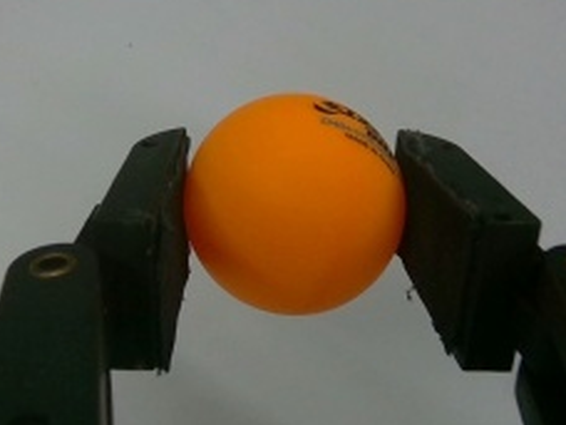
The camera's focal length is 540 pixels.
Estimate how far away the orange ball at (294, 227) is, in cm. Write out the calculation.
Real size ~ 3.4 cm
Edge pixels: (294, 95), (294, 314)
Size in the image = 314 - 95 = 219 px
Distance from the camera = focal length * real size / size in the image = 540 * 3.4 / 219 = 8.4 cm
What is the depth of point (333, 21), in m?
0.264
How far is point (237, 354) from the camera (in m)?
0.176
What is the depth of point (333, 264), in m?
0.080
